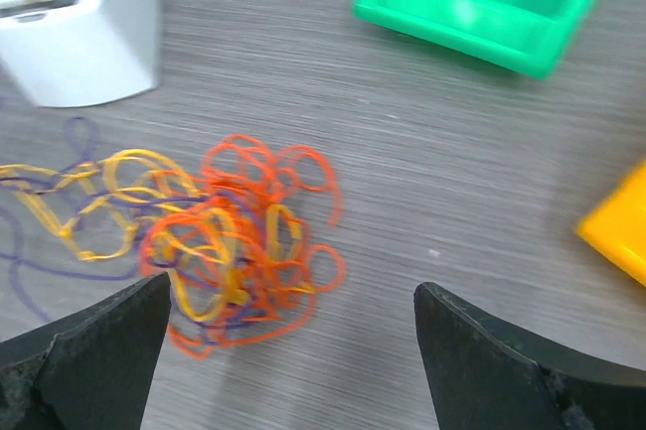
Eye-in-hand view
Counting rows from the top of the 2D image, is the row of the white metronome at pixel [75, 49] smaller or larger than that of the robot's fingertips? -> The row number is smaller for the white metronome at pixel [75, 49].
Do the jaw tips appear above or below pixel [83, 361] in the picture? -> The jaw tips appear above pixel [83, 361] in the picture.
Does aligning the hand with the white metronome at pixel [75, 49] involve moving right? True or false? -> False.
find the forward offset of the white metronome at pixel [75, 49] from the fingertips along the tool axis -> 0.173 m in the pointing direction.
